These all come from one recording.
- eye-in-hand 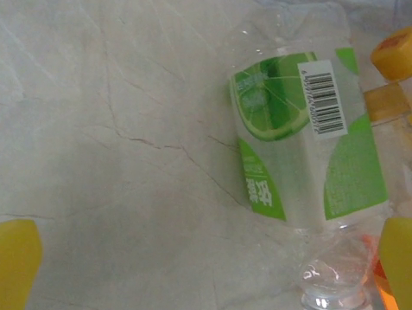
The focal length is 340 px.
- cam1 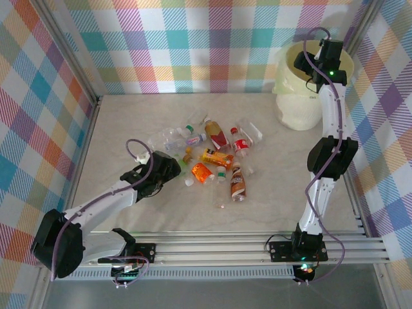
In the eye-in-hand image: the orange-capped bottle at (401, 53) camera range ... 0.189m
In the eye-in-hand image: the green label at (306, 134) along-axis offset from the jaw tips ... 0.056m
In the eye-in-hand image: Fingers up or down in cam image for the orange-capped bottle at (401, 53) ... up
